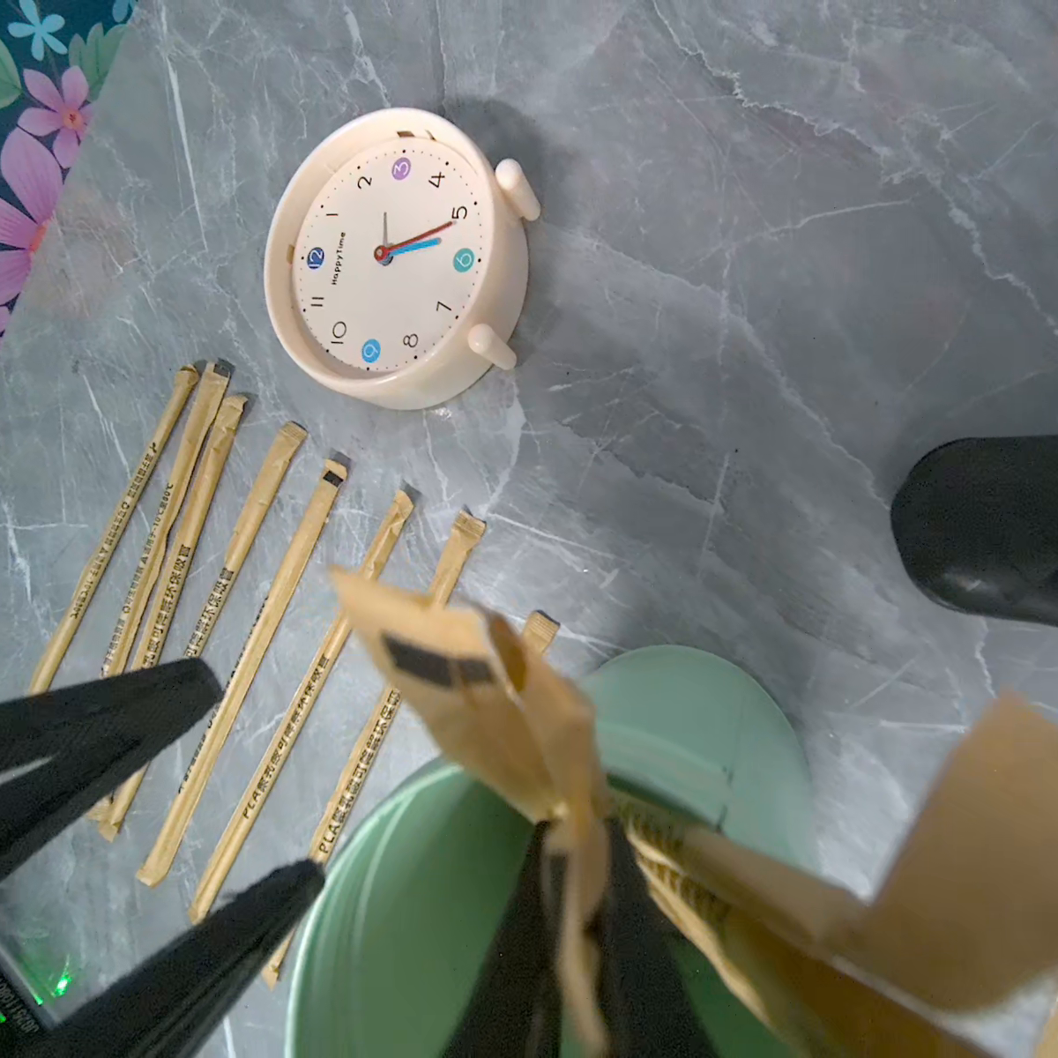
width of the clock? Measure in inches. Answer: ~5.1 inches
